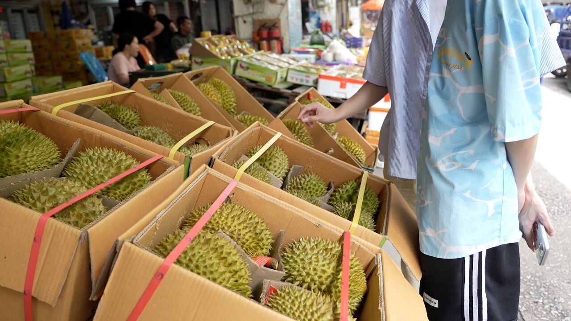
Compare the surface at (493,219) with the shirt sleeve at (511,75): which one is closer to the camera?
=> shirt sleeve at (511,75)
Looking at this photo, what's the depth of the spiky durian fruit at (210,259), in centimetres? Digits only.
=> 102.6
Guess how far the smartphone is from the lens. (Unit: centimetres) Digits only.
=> 119.1
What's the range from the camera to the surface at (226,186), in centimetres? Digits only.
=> 124.9
